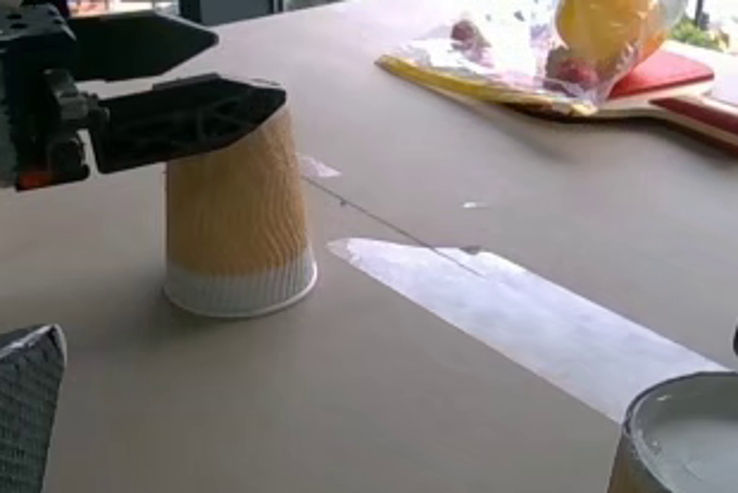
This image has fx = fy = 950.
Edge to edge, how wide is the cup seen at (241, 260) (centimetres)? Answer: 5.8 cm
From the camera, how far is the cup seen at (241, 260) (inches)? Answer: 15.4 in
